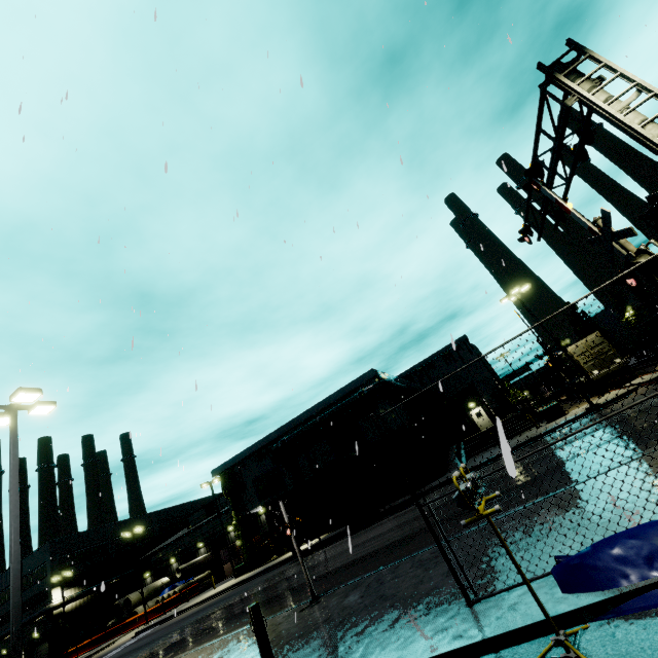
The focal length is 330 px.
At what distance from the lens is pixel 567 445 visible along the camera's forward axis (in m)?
14.6

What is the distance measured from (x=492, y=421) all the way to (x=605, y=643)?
3966 cm

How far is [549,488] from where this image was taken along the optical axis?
9664mm

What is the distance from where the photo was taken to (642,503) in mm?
5270

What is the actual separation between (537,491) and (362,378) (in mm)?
21454

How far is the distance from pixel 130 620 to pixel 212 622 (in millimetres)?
33838

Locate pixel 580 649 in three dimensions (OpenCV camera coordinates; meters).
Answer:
(2.54, 3.24, 3.32)

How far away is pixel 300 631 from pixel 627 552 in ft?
23.5

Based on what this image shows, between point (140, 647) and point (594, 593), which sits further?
point (140, 647)

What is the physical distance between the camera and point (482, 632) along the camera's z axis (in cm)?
411

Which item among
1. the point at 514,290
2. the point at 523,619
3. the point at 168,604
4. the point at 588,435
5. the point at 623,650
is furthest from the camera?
the point at 168,604

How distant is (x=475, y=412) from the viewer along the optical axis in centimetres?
3953

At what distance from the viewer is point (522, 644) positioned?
150 inches

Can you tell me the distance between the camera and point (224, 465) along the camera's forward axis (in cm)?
3616

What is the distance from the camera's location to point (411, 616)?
218 inches

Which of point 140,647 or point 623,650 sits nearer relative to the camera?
point 623,650

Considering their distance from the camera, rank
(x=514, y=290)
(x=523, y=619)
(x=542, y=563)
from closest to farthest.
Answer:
1. (x=523, y=619)
2. (x=542, y=563)
3. (x=514, y=290)

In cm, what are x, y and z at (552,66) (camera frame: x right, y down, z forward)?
(575, -675, 845)

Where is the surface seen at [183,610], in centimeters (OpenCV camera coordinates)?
(-1329, 2569, 3006)

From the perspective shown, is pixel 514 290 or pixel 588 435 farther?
pixel 514 290

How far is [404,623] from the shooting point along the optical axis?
213 inches

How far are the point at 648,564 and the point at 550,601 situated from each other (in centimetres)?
116

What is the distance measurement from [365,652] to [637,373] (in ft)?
106
